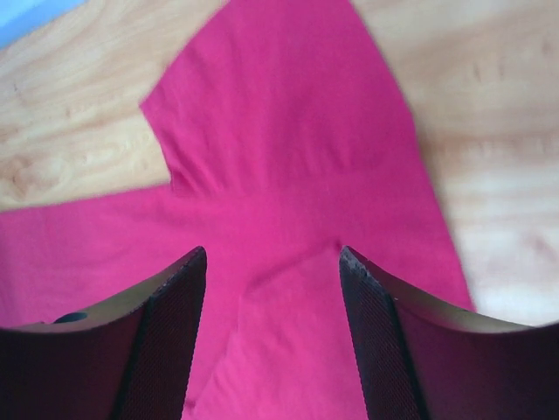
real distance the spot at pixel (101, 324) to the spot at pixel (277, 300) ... 22cm
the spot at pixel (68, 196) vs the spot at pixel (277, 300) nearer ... the spot at pixel (277, 300)
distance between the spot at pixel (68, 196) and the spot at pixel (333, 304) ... 32cm
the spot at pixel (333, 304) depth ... 26cm
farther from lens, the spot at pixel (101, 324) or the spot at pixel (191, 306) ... the spot at pixel (191, 306)
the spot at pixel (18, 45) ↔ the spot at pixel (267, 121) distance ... 34cm
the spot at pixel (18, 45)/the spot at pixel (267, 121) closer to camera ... the spot at pixel (267, 121)
